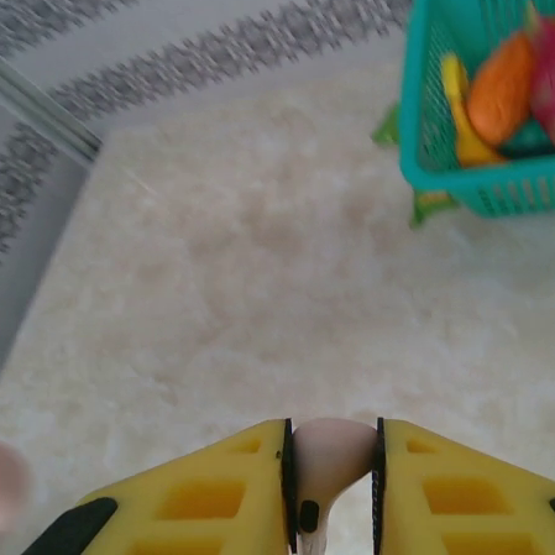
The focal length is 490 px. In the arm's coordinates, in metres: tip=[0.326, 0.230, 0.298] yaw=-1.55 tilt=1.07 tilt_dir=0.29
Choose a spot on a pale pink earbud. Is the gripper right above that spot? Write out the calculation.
Pale pink earbud: at (331, 453)
Going straight down, the gripper lands at: (336, 447)
Gap right in the image ~ 0.003 m
Gap up in the image ~ -0.003 m
Image right, in the arm's axes = (cos(yaw), sin(yaw)) = (cos(-1.55), sin(-1.55)) = (0.021, -1.000)
Image up, in the arm's axes = (-sin(yaw), cos(yaw)) = (1.000, 0.021)
Move = gap right * image right + gap up * image up = 0.003 * (0.021, -1.000) + (-0.003) * (1.000, 0.021) = (-0.003, -0.003) m
New position = tip + move = (0.326, 0.230) + (-0.003, -0.003) = (0.323, 0.227) m
Distance to move = sqrt((-0.003)**2 + (-0.003)**2) = 0.004 m
Lined up (within 0.02 m)? 0.004 < 0.02, so yes
